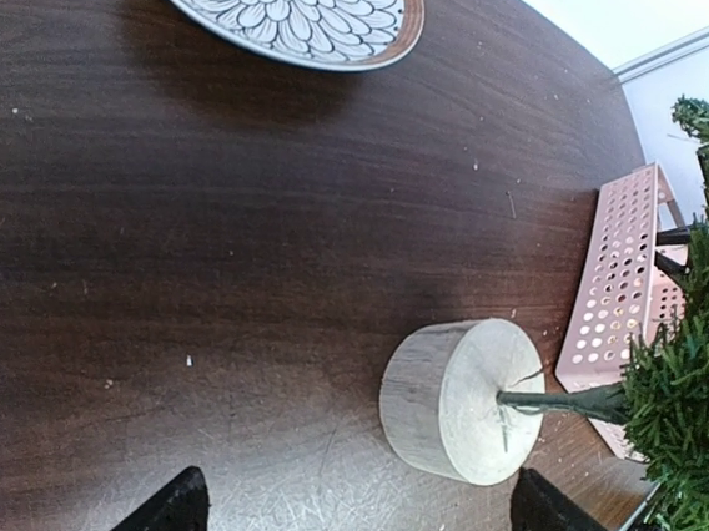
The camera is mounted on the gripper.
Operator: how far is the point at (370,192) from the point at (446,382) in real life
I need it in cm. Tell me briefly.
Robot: 12.2 cm
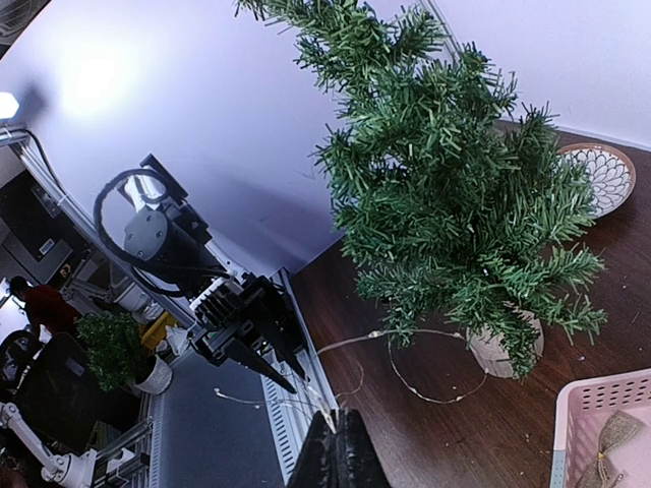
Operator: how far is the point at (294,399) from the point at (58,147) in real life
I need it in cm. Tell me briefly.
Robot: 75.1 cm
